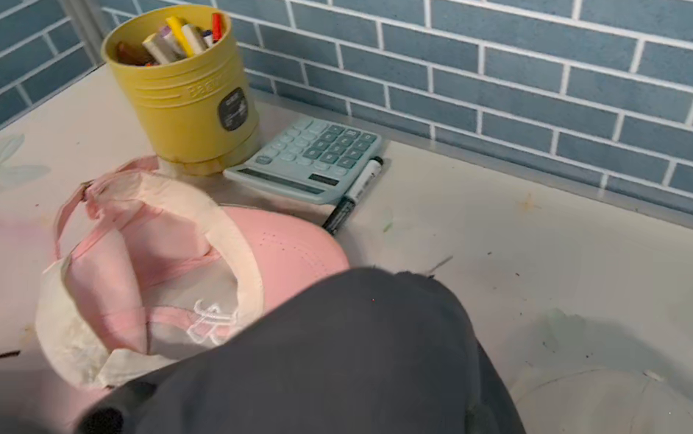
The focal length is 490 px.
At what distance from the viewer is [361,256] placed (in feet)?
1.699

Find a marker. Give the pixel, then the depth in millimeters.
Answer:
(354, 194), 546 millimeters

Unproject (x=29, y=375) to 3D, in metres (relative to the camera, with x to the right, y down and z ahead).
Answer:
(-0.257, 0.117, 0.502)

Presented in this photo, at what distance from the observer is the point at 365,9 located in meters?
0.548

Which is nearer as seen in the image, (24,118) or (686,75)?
(686,75)

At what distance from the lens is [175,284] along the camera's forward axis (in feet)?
1.705

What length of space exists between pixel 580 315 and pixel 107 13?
0.787 meters

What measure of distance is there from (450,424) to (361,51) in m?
0.550

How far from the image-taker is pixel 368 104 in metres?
0.648

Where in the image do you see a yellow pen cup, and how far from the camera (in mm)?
(186, 91), 502 mm

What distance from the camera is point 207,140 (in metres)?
0.545

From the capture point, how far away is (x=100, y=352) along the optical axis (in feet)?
1.430

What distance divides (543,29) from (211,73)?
1.078 ft

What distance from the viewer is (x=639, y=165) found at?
49.3cm

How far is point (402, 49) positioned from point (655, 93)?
0.280 m

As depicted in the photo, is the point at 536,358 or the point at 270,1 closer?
the point at 536,358

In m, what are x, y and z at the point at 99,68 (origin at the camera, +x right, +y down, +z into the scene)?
(-0.385, -0.229, 0.872)

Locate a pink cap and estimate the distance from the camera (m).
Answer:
(162, 268), 0.527 m

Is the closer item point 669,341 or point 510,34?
point 669,341

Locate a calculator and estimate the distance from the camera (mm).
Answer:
(305, 153), 586 mm

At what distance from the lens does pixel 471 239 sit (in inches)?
20.02
